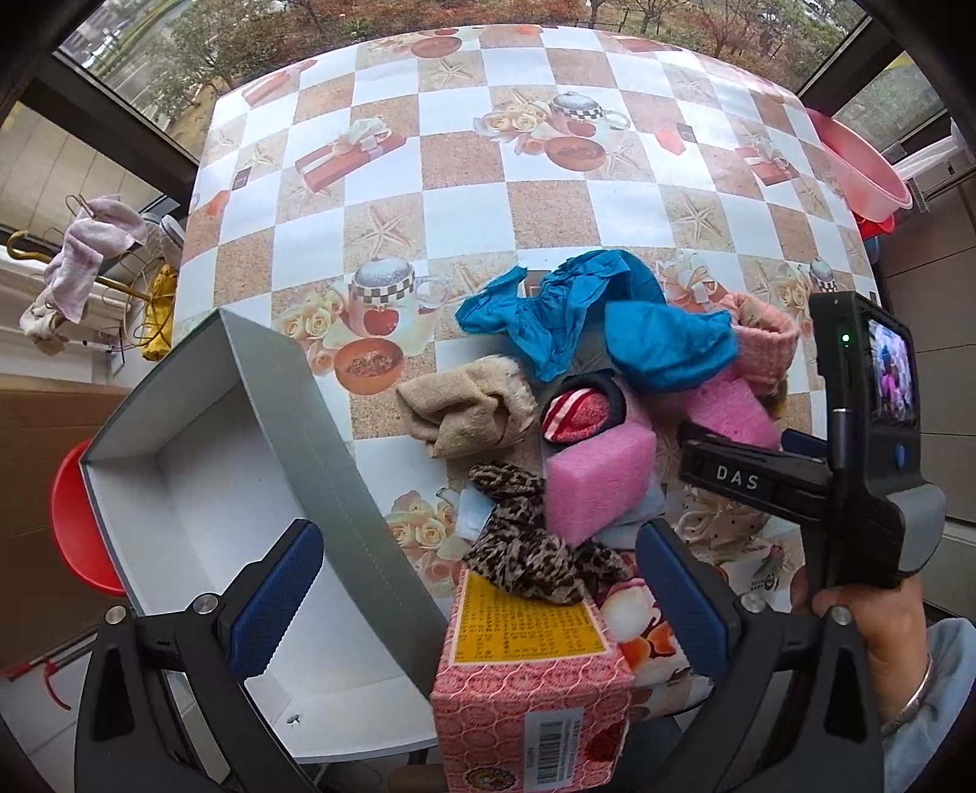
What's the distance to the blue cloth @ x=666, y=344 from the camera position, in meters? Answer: Maybe 0.188 meters.
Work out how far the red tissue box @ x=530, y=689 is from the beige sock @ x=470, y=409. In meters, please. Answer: About 0.141 meters.
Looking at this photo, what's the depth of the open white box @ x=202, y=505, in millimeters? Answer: It's about 262 millimeters away.
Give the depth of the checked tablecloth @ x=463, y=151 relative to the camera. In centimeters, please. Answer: The checked tablecloth @ x=463, y=151 sits about 25.6 centimeters away.
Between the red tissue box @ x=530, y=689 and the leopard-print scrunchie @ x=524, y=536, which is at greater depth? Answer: Probably the leopard-print scrunchie.
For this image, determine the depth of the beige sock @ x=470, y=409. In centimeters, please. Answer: Looks like 20.2 centimeters.
